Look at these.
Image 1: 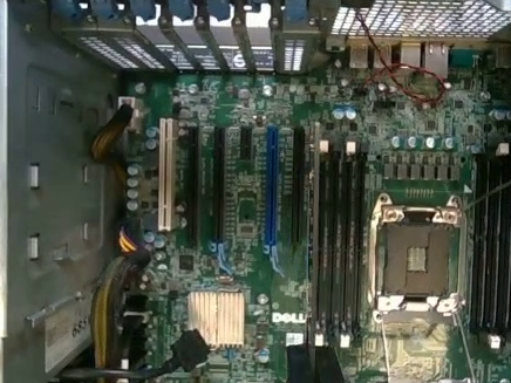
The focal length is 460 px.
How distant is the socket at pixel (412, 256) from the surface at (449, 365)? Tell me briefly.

94 millimetres

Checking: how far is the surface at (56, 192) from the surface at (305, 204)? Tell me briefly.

Estimated: 180 millimetres.

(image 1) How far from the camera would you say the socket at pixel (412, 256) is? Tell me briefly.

Depth: 363 millimetres.

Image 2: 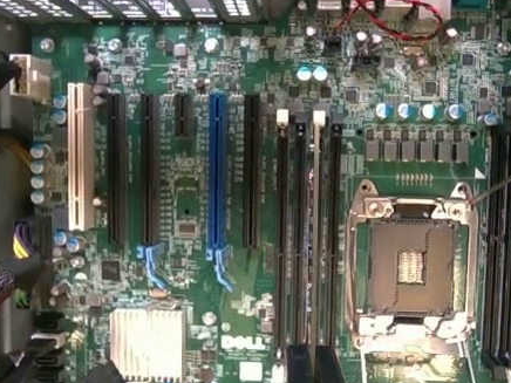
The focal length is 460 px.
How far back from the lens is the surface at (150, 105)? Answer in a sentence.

That's 272 millimetres.

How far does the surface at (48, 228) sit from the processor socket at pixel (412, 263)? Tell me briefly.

approx 221 millimetres

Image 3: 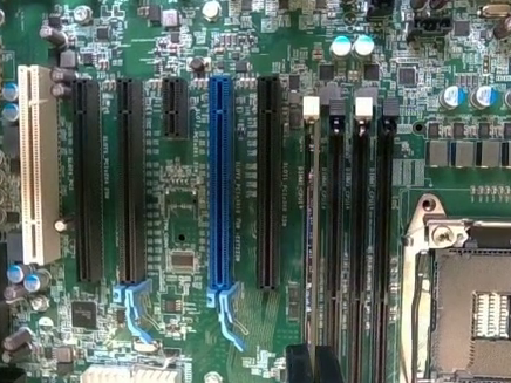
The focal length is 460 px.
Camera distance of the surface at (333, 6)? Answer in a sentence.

The camera is 193 millimetres from the surface at (333, 6).

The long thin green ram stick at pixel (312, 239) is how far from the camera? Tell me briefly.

Around 199 millimetres.

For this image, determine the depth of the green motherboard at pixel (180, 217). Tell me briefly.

Maybe 210 millimetres.

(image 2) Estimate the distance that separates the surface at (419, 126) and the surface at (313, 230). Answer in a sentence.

They're about 87 millimetres apart.

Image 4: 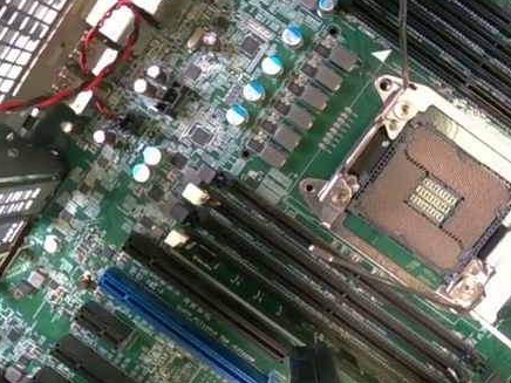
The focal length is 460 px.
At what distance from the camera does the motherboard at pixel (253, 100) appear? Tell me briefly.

Estimated at 200 millimetres.

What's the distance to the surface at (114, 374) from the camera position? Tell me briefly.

Roughly 223 millimetres.

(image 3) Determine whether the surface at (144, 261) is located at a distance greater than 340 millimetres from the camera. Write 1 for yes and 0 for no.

0

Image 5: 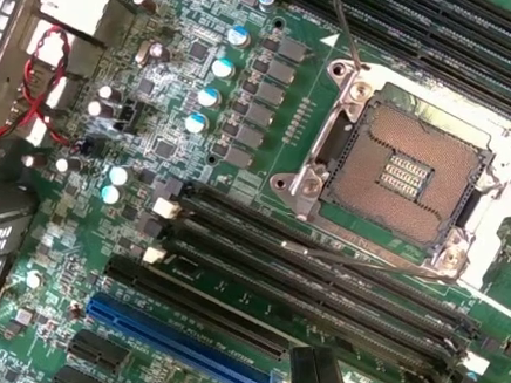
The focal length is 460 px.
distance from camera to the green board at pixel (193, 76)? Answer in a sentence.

I'd say 207 millimetres.

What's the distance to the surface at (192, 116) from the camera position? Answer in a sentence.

It's 200 millimetres away.

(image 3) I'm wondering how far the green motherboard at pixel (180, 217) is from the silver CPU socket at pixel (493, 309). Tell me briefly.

Somewhere around 142 millimetres.

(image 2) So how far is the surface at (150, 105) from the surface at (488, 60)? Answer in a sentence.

It comes to 199 millimetres.

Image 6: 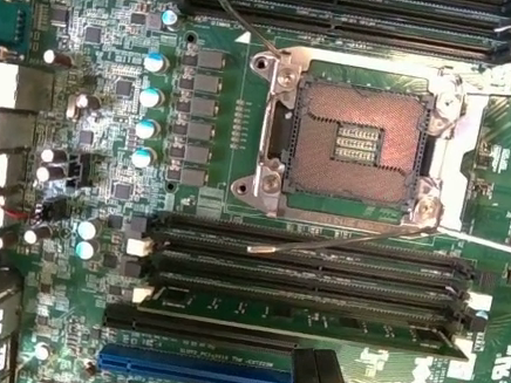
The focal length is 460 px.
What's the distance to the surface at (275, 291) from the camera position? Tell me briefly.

Somewhere near 214 millimetres.

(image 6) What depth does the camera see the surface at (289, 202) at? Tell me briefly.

Maybe 209 millimetres.

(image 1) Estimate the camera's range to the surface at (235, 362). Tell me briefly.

Looks like 375 millimetres.

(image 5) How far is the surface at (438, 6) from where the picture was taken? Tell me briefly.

Depth: 191 millimetres.

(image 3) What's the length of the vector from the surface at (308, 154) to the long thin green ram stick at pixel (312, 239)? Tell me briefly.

About 36 millimetres.

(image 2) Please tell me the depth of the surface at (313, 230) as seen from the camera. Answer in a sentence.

I'd say 275 millimetres.

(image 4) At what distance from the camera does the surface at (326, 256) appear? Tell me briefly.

About 209 millimetres from the camera.

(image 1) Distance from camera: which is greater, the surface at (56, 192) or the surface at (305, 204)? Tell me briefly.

Probably the surface at (305, 204).

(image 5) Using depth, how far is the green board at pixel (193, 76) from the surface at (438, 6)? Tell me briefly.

Around 110 millimetres, point to point.

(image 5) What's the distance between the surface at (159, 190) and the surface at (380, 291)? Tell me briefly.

approx 110 millimetres

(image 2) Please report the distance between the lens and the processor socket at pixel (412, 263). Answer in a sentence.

I'd estimate 273 millimetres.

